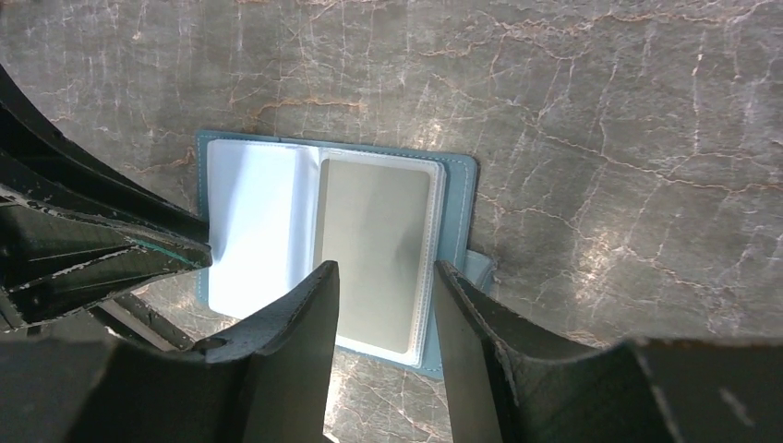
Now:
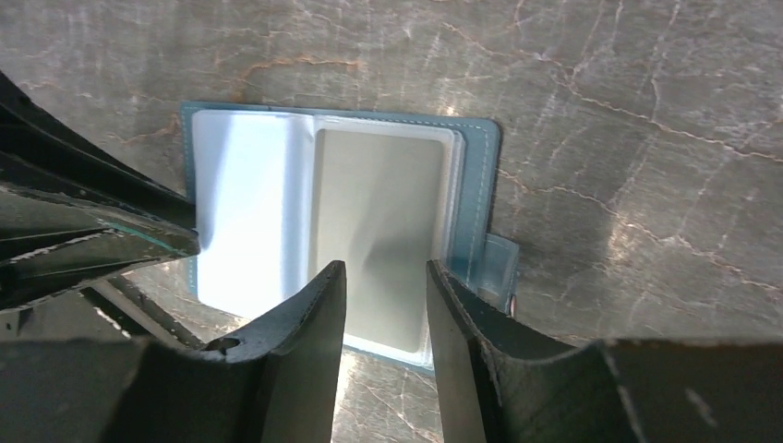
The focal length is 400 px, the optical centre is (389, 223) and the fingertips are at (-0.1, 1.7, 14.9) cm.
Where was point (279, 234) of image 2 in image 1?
[289, 252]
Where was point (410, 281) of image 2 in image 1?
[403, 288]
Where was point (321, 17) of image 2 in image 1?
[327, 65]
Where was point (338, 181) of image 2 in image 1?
[340, 204]
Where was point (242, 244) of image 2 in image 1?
[255, 262]
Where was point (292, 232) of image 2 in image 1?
[297, 248]
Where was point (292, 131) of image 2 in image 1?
[299, 160]
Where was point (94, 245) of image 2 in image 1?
[121, 261]
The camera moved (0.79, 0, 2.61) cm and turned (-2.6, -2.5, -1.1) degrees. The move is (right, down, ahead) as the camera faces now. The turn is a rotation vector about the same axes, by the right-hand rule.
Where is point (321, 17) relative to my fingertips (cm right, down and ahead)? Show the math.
In image 1: (327, 65)
Lens distortion: small
Corrected for the turn = (327, 65) rotated by (2.6, 2.5, 1.1) degrees = (347, 44)
Shift in y = 44 - 17 = 27 px
Pixels from centre = 44 - 223 = -179 px
Depth = (focal length · move down - pixels from centre · move ahead) / shift = (400 · 0 - (-179) · 2.61) / 27 = (0 - (-467.19)) / 27 = 467.19 / 27 = 17.3 cm
Right of the camera = (x - centre x) · depth / focal length = (321 - 389) · 17.3 / 400 = -2.9 cm
Down from the camera = (y - centre y) · depth / focal length = (17 - 223) · 17.3 / 400 = -8.9 cm
From the fingertips = (right, down, depth) - fingertips = (-2.9, -8.9, 17.3) - (-0.1, 1.7, 14.9) = (-2.8, -10.6, 2.4) cm
Between the fingers? no
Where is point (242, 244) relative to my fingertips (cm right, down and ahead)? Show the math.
In image 1: (255, 262)
Lens distortion: small
Corrected for the turn = (255, 262) rotated by (2.6, 2.5, 1.1) degrees = (274, 241)
Shift in x = 274 - 242 = 32 px
Pixels from centre = 274 - 389 = -115 px
Depth = (focal length · move right - pixels from centre · move ahead) / shift = (400 · 0.79 - (-115) · 2.61) / 32 = (316 - (-300.15)) / 32 = 616.15 / 32 = 19.3 cm
Right of the camera = (x - centre x) · depth / focal length = (242 - 389) · 19.3 / 400 = -7.1 cm
Down from the camera = (y - centre y) · depth / focal length = (244 - 223) · 19.3 / 400 = 1.0 cm
From the fingertips = (right, down, depth) - fingertips = (-7.1, 1.0, 19.3) - (-0.1, 1.7, 14.9) = (-7.0, -0.7, 4.4) cm
Between the fingers? no
